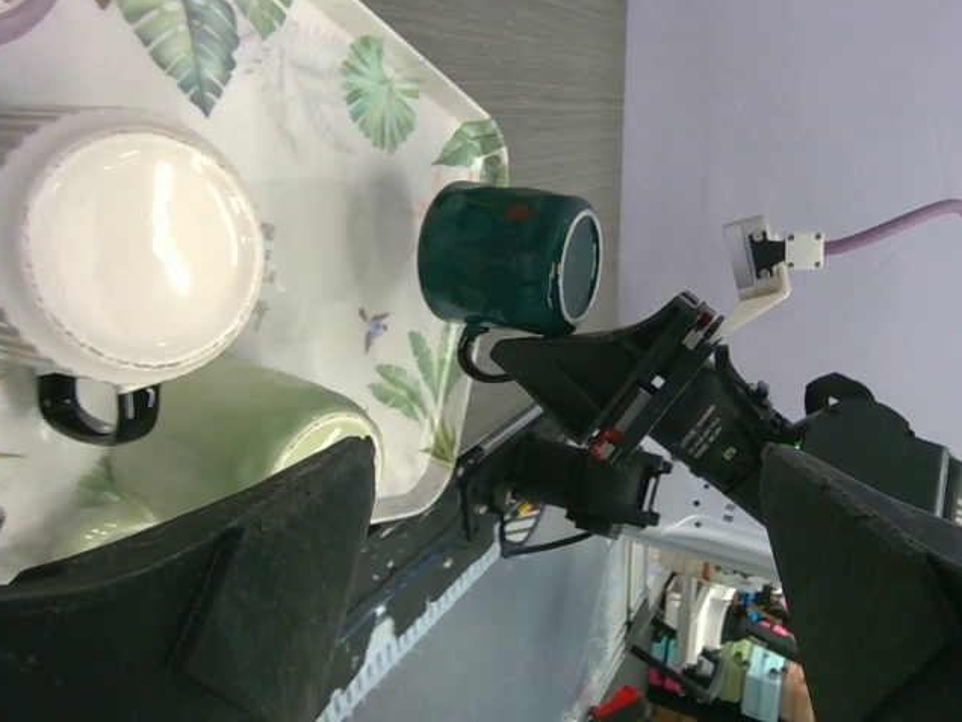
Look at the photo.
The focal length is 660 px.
To put the tray located at (347, 130) at the white mug located at (102, 253), which way in the frame must it move? Answer with up or down.
down
Looking at this photo, which direction (right or left) should the gripper shift to line up with the tray located at (347, 130)?
left
With the gripper held fixed, is a leftward move what the white mug located at (102, 253) needs to line up with it? Answer yes or no.
No
Taking the tray located at (347, 130) as the reference, is the white mug located at (102, 253) farther or closer from the camera's point of view?
closer
